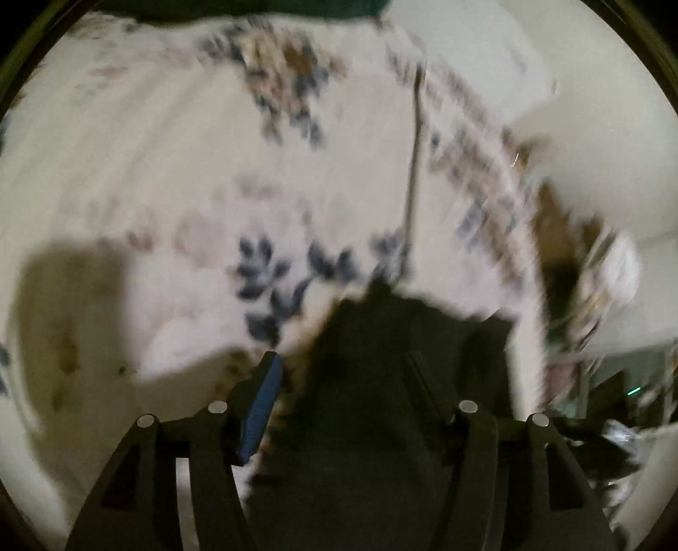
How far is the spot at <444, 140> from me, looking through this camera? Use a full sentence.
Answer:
The spot at <444, 140> appears at a camera distance of 32.1 centimetres.
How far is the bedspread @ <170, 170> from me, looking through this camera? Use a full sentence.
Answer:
The bedspread @ <170, 170> appears at a camera distance of 10.5 centimetres.
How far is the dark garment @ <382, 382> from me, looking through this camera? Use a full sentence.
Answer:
The dark garment @ <382, 382> appears at a camera distance of 14.4 centimetres.
